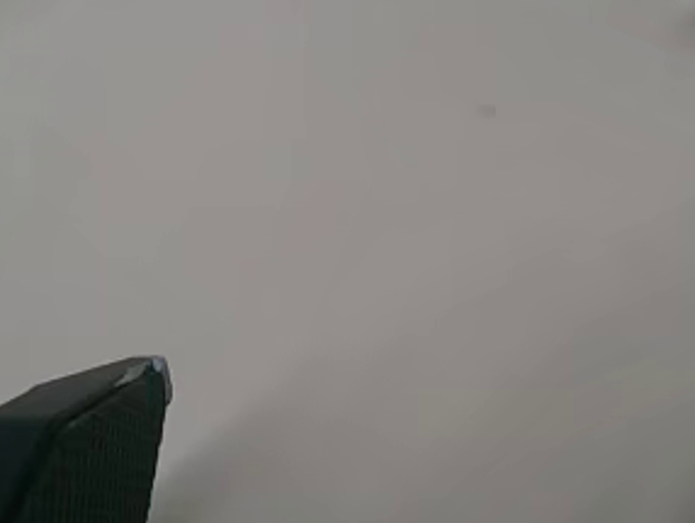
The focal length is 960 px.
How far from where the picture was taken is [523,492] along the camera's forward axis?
0.128 metres

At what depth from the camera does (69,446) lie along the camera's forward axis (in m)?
0.078

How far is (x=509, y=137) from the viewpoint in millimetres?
175

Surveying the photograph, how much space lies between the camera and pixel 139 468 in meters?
0.094

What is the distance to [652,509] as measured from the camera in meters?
0.124

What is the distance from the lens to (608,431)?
0.132 m
